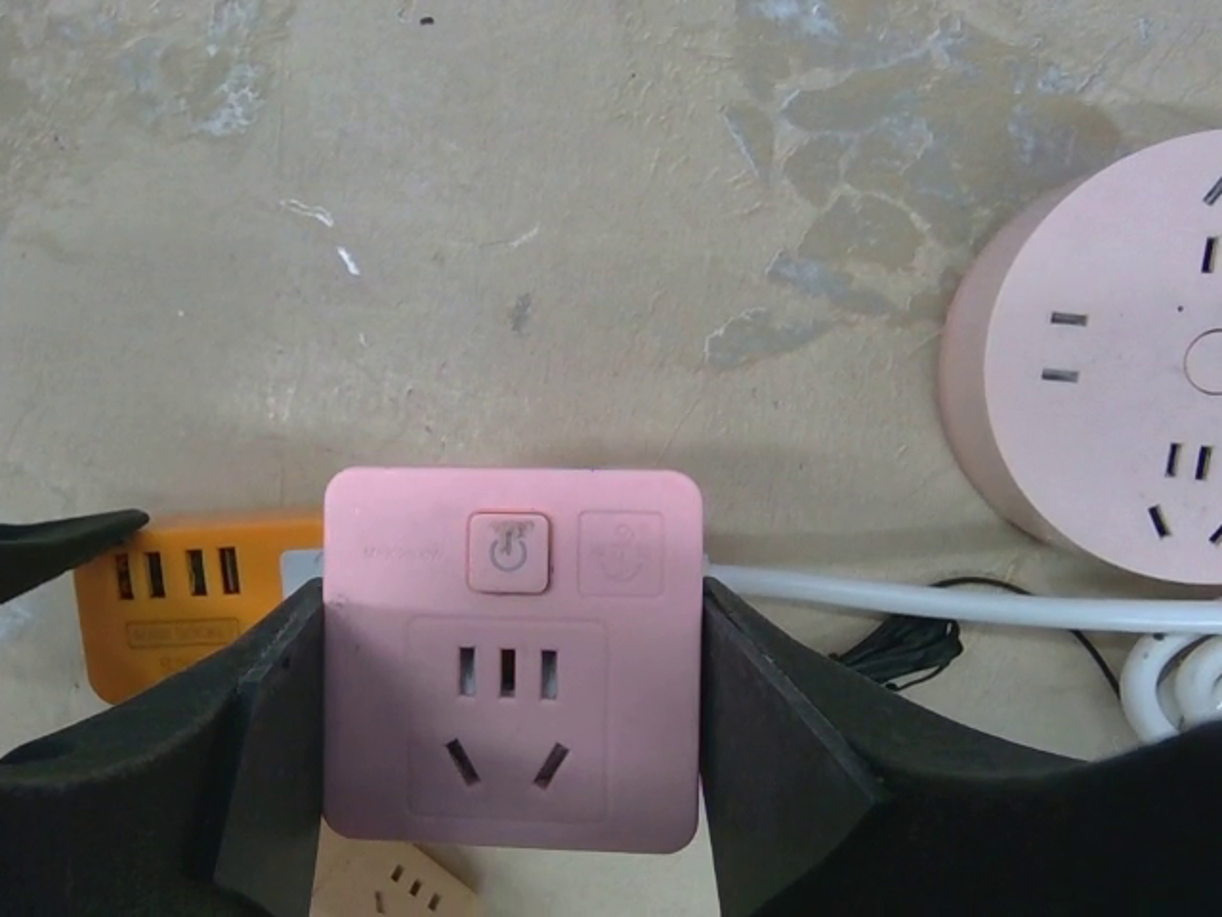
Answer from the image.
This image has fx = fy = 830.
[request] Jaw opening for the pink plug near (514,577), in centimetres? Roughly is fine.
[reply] Around 6 cm, I'd say.
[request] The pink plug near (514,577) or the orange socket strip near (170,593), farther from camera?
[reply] The orange socket strip.
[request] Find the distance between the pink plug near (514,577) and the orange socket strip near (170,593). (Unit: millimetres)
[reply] They're about 134 mm apart.
